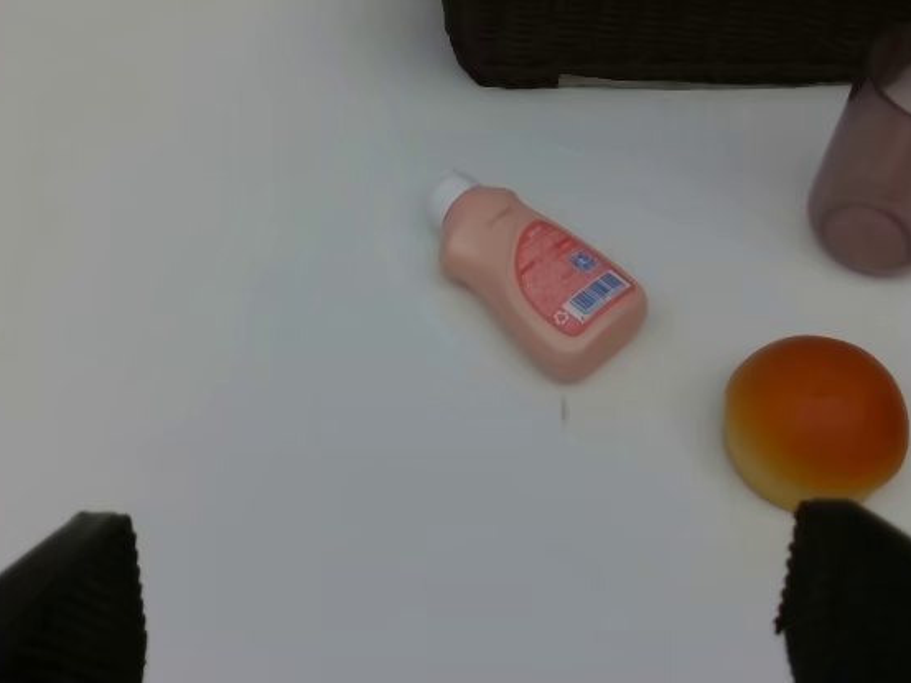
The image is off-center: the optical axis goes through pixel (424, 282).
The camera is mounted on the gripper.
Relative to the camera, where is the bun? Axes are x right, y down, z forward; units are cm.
14.1, 4.6, 36.4
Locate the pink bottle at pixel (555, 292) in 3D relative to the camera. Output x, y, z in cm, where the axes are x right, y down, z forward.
5.4, 0.4, 41.1
